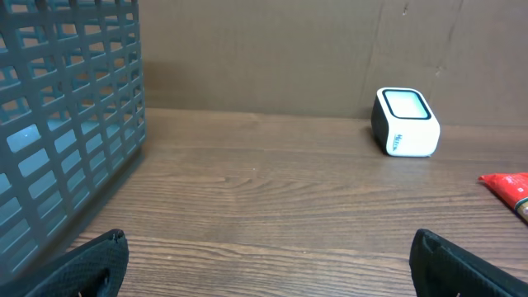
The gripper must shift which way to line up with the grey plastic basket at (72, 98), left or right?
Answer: left
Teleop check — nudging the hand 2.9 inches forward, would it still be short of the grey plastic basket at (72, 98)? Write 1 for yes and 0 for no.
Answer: 1
